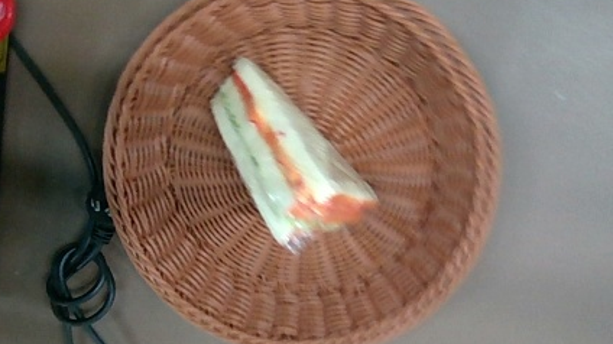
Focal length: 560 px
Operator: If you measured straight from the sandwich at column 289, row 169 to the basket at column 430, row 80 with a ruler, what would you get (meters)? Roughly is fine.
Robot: 0.14 meters
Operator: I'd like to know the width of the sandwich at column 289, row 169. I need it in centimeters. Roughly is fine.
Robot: 6 centimeters
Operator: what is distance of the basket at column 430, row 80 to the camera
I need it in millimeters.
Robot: 411 millimeters
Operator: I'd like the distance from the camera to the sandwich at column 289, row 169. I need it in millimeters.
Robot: 354 millimeters
